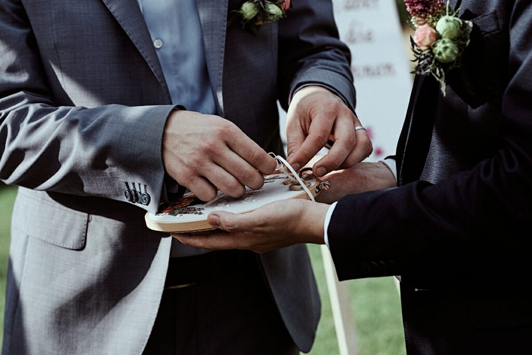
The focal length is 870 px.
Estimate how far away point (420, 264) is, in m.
0.94
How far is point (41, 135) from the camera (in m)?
1.05
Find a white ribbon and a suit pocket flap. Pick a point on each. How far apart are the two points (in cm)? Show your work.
White ribbon: pixel (293, 172), depth ≈ 105.2 cm
Suit pocket flap: pixel (49, 220), depth ≈ 113.3 cm
Difference across the image ≈ 32.0 cm
Depth difference = 113.3 − 105.2 = 8.1 cm
Straight-line distance = √(difference across the image² + depth difference²) = √(32.0² + 8.1²) = 33.0 cm
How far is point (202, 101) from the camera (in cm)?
117.9
